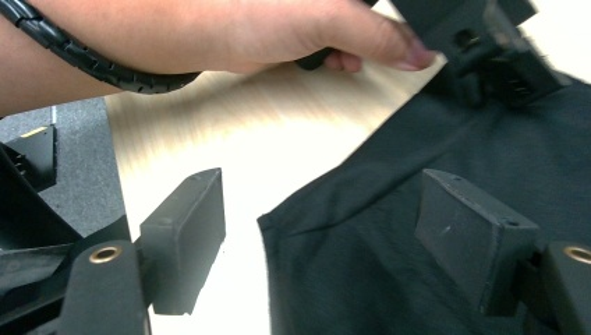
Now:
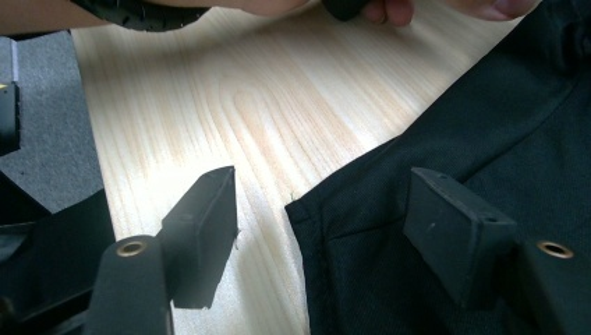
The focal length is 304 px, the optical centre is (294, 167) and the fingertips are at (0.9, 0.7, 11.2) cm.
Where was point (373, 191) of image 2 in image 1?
[319, 204]
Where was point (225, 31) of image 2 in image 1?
[218, 84]
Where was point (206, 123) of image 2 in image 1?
[202, 157]
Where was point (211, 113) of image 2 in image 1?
[205, 150]
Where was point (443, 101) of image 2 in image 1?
[379, 131]
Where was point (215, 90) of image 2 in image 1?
[209, 131]
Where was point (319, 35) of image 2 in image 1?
[291, 83]
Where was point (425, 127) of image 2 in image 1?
[361, 152]
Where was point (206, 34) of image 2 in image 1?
[204, 87]
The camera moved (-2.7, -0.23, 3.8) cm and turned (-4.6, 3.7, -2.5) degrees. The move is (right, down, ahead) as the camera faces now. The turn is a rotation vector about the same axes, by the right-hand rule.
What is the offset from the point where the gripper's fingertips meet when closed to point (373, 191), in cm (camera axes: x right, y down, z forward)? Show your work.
Same point in image 1: (319, 204)
Lens distortion: small
Without the rotation = (319, 204) rotated by (4.6, -3.7, 2.5) degrees = (298, 180)
Shift in x = 298 - 373 = -75 px
Pixels from centre = 298 - 294 = 4 px
Depth = (focal length × move right - pixels from centre × move ahead) / shift = (304 × (-2.7) - 4 × 3.8) / (-75) = (-820.8 - 15.2) / (-75) = -836 / (-75) = 11.1 cm
Right of the camera = (x - centre x) × depth / focal length = (373 - 294) × 11.1 / 304 = 2.9 cm
Down from the camera = (y - centre y) × depth / focal length = (191 - 167) × 11.1 / 304 = 0.9 cm
From the fingertips = (right, down, depth) - fingertips = (2.9, 0.9, 11.1) - (0.9, 0.7, 11.2) = (2.0, 0.2, -0.1) cm
Is that point where the fingertips would close? yes
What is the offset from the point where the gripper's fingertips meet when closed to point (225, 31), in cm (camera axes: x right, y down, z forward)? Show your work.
Same point in image 1: (218, 84)
Lens distortion: small
Without the rotation = (218, 84) rotated by (4.6, -3.7, 2.5) degrees = (199, 51)
Shift in x = 199 - 225 = -26 px
Pixels from centre = 199 - 294 = -95 px
Depth = (focal length × move right - pixels from centre × move ahead) / shift = (304 × (-2.7) - (-95) × 3.8) / (-26) = (-820.8 - (-361)) / (-26) = -459.8 / (-26) = 17.7 cm
Right of the camera = (x - centre x) × depth / focal length = (225 - 294) × 17.7 / 304 = -4.0 cm
Down from the camera = (y - centre y) × depth / focal length = (31 - 167) × 17.7 / 304 = -7.9 cm
From the fingertips = (right, down, depth) - fingertips = (-4.0, -7.9, 17.7) - (0.9, 0.7, 11.2) = (-4.9, -8.6, 6.5) cm
Is that point where the fingertips would close? no
